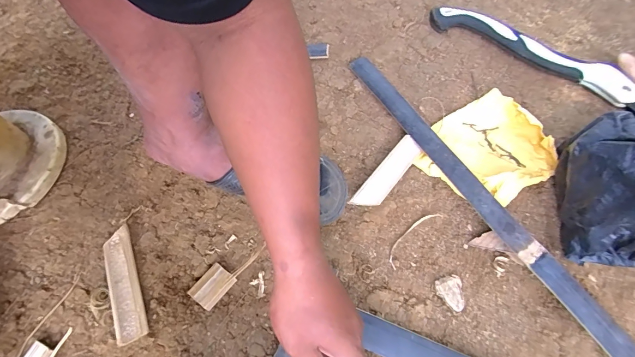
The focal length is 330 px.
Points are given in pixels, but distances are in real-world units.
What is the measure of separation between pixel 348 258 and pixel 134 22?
0.338m

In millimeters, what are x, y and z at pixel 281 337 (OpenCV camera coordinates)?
(-31, 137, 289)

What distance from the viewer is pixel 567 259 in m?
0.412

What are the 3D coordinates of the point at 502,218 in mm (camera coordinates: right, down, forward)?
(232, 50, 419)

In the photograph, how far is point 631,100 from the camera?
484 millimetres

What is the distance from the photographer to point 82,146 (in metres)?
0.523

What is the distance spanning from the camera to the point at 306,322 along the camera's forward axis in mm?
280

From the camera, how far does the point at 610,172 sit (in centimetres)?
34.7

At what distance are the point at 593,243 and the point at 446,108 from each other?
254mm

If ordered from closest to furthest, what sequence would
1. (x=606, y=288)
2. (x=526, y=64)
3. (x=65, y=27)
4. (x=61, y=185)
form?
(x=606, y=288) < (x=61, y=185) < (x=526, y=64) < (x=65, y=27)

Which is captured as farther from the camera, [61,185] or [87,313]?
[61,185]

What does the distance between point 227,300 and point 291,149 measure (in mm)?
253

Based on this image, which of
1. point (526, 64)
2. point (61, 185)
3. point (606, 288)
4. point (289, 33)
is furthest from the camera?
point (526, 64)

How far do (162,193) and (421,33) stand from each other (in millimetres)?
505

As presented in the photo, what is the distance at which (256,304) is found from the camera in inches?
16.16

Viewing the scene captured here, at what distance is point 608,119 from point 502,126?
0.403 feet

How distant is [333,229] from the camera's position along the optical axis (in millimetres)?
445

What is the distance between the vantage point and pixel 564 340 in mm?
368

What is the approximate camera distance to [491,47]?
565 mm

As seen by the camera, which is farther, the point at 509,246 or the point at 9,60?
the point at 9,60

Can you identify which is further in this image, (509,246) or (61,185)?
(61,185)

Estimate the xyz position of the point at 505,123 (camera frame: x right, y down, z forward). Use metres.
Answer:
(0.278, -0.082, 0.493)

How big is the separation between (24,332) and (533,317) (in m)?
0.610
